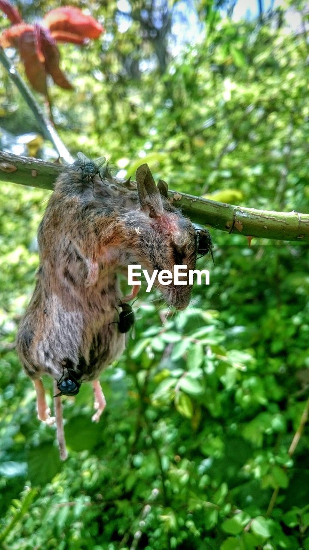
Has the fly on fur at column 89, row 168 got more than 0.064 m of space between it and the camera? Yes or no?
yes
